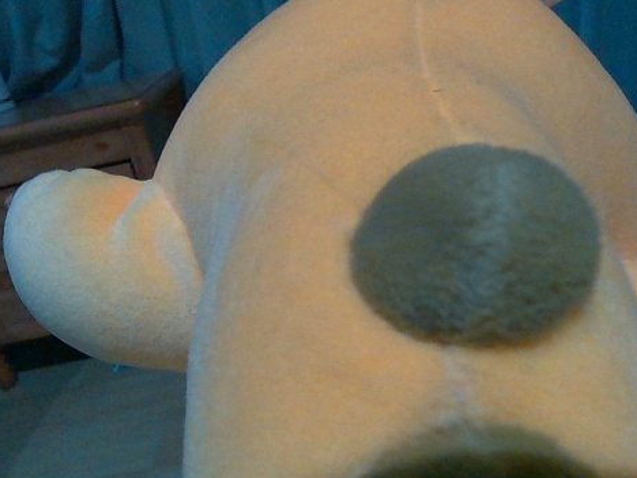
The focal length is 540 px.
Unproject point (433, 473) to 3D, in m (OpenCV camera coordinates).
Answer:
(0.015, 0.031, 0.070)

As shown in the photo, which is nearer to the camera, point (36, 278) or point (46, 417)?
point (36, 278)

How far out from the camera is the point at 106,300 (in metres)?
0.106

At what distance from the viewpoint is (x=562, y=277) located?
0.081 meters

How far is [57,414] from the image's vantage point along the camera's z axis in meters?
0.946

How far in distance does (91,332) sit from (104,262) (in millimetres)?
15

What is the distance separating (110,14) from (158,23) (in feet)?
0.321

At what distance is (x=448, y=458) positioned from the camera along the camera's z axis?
0.231ft

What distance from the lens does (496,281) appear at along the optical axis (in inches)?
2.97

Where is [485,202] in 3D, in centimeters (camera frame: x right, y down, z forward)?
(2.4, -0.5, 8.0)

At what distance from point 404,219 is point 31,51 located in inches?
47.57

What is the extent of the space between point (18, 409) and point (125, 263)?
105.1 centimetres

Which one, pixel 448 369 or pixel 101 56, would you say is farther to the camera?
pixel 101 56

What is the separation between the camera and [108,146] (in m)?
0.903

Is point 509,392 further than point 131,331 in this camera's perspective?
No

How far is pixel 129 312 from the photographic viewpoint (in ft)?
0.348

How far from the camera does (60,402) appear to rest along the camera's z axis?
966mm

